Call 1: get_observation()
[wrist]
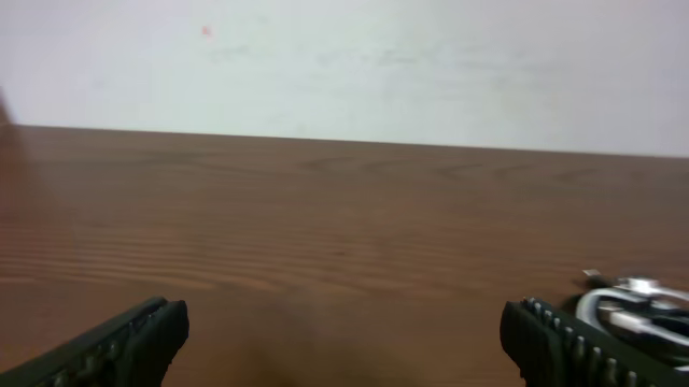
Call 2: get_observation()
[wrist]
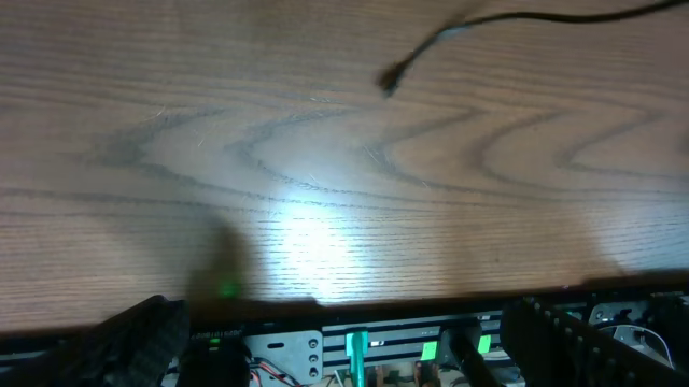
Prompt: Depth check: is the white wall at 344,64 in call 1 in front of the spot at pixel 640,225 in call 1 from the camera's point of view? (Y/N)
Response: N.

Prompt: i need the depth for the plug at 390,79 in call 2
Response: About 28.7 cm.

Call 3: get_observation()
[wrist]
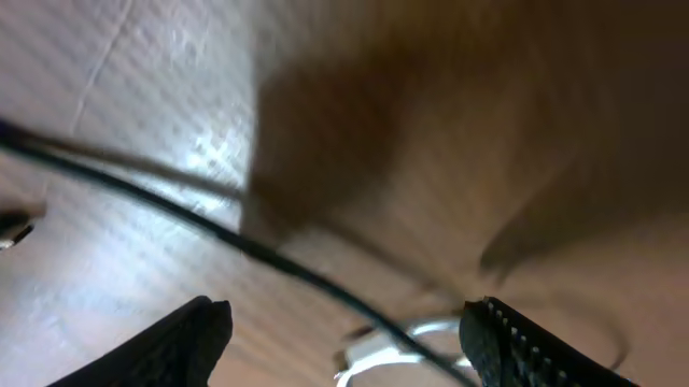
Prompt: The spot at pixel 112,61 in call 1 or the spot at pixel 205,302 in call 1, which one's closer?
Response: The spot at pixel 205,302 in call 1.

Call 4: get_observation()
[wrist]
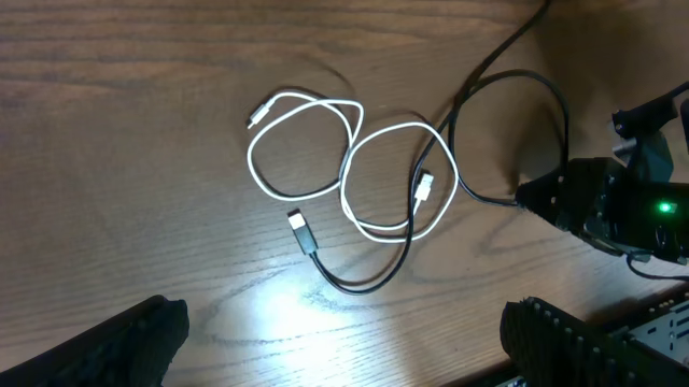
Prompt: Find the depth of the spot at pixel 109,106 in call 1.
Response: About 58.3 cm.

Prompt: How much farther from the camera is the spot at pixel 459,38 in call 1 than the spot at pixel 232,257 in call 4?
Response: 22.2 cm.

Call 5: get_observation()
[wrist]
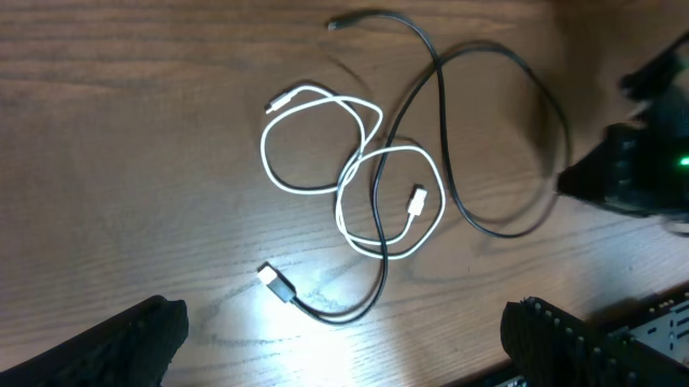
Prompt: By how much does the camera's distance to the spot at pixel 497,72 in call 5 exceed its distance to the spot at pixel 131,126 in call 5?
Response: About 8.4 cm.

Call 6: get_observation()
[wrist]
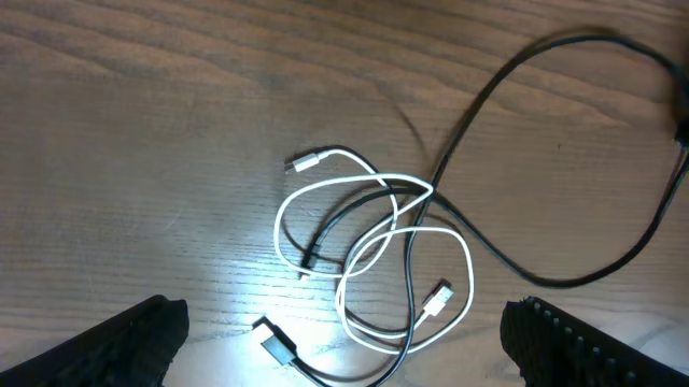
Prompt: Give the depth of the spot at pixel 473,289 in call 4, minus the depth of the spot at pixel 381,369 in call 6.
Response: 9.8 cm.

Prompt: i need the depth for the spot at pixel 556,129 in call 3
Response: About 7.9 cm.

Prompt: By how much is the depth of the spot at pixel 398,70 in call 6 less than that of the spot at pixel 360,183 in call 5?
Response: 9.5 cm.

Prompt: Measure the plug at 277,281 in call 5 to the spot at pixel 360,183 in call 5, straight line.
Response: About 12.0 cm.

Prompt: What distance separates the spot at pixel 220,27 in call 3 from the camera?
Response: About 6.9 cm.

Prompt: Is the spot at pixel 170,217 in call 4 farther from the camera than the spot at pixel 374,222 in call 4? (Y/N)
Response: N.

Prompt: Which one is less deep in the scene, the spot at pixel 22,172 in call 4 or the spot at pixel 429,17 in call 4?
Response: The spot at pixel 22,172 in call 4.

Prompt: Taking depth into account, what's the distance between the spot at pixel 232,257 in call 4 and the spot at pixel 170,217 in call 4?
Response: About 6.2 cm.

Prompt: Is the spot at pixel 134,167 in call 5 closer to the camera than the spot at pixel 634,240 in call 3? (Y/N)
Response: N.

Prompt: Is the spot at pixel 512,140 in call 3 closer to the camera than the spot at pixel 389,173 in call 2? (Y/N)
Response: Y.

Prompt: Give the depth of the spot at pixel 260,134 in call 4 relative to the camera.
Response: About 30.1 cm.

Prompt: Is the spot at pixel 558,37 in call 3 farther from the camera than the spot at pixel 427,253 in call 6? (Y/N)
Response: N.

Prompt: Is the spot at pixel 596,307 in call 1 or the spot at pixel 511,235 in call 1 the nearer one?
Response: The spot at pixel 596,307 in call 1.

